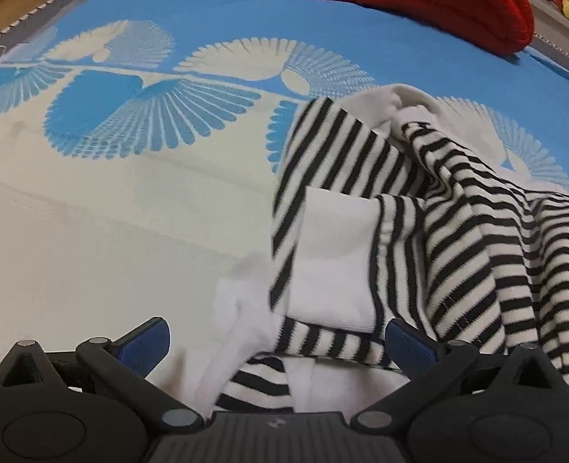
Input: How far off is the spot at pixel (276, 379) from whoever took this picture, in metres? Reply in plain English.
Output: The depth of the spot at pixel (276, 379) is 0.175 m.
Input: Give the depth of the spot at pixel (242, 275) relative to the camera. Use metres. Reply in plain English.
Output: The z-distance from the camera to the spot at pixel (242, 275) is 0.232 m.
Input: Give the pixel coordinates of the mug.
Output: I don't see the mug anywhere in the frame.
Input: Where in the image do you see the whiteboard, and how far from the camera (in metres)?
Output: The camera can't see the whiteboard from here.
